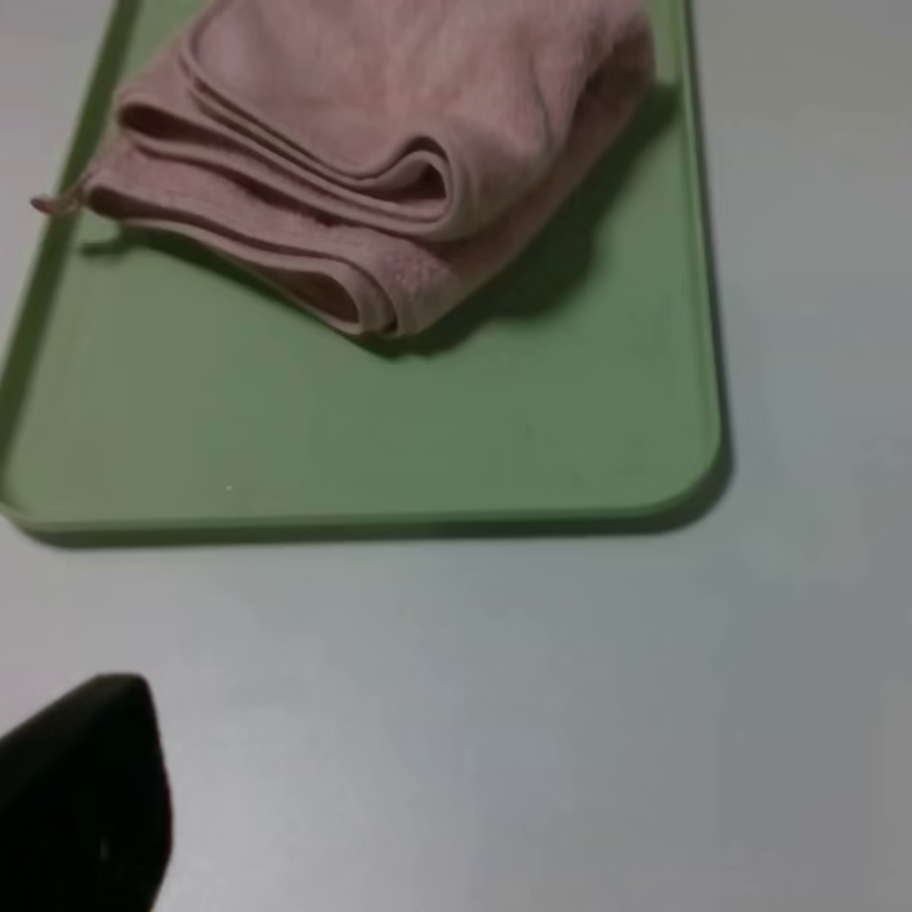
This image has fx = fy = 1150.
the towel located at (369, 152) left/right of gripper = Left
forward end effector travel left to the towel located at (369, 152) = 31.0 centimeters
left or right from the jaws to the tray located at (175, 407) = Left
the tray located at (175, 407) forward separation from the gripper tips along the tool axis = 28.1 centimeters
